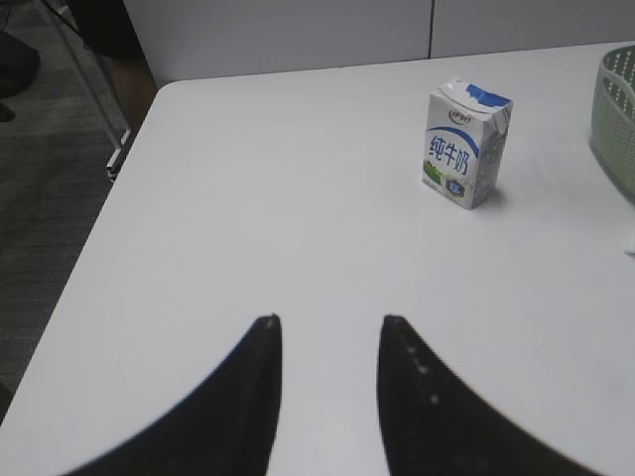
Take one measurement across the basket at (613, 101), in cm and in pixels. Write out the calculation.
Actual size ≈ 13.6 cm
Edge pixels: (613, 51), (613, 181)
Size in the image = 181 − 51 = 130 px
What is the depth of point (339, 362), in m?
0.393
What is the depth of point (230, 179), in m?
0.567
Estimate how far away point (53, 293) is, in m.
1.357
